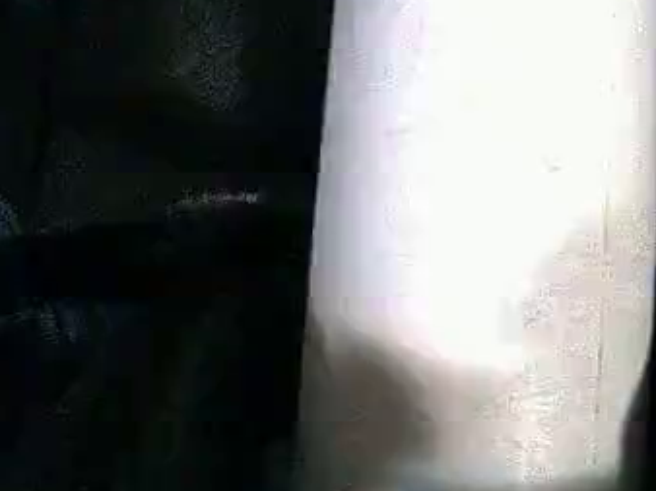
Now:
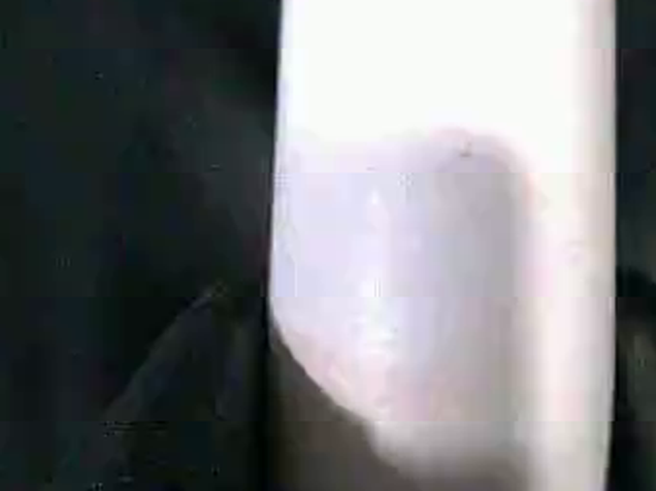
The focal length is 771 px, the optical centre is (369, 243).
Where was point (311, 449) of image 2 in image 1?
moved
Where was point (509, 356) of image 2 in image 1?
moved
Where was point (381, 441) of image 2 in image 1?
moved
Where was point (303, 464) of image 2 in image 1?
moved
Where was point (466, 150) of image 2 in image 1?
moved
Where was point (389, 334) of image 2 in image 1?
moved
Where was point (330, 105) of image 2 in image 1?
moved
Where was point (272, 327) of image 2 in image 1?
moved
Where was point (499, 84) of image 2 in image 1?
moved
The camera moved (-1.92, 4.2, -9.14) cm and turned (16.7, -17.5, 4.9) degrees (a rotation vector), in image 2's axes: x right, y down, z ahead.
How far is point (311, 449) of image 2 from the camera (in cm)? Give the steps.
In image 1: it moved, so can't triangulate
Estimated depth ≈ 8.6 cm
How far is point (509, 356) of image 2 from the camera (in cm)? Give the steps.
In image 1: it moved, so can't triangulate
Estimated depth ≈ 8.1 cm
